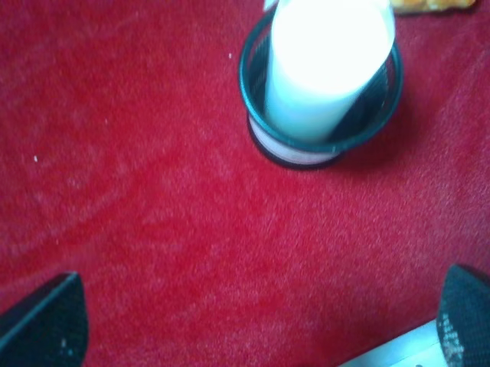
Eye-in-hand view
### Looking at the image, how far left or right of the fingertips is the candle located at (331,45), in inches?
right: 1.2 in

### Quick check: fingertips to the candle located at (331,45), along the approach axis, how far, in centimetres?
9.8 cm

